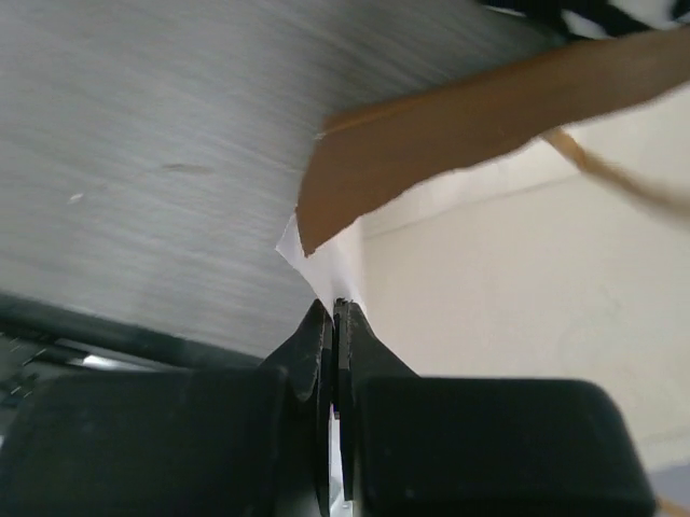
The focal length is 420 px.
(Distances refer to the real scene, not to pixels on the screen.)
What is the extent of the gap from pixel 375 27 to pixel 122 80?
193 millimetres

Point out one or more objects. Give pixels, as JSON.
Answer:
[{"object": "brown paper bag", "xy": [453, 141]}]

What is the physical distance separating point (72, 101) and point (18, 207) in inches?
3.64

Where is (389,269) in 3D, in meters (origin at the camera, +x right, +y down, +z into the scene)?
(0.041, 0.011, 0.400)

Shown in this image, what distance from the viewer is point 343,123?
344mm

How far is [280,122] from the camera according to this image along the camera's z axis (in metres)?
0.338

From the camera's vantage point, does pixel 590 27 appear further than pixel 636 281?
No

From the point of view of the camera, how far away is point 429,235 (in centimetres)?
39.7

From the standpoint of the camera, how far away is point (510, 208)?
0.399 meters

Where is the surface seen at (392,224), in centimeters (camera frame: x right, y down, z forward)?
(4.3, -3.1, 38.9)

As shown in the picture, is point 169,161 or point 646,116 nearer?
point 169,161

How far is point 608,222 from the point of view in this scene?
15.89 inches

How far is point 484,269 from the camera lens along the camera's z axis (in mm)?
405

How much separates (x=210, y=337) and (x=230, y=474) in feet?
1.286

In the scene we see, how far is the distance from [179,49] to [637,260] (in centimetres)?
44.1

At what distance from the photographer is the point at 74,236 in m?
0.335

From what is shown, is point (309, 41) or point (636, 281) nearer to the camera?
point (309, 41)

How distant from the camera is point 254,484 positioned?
0.034m
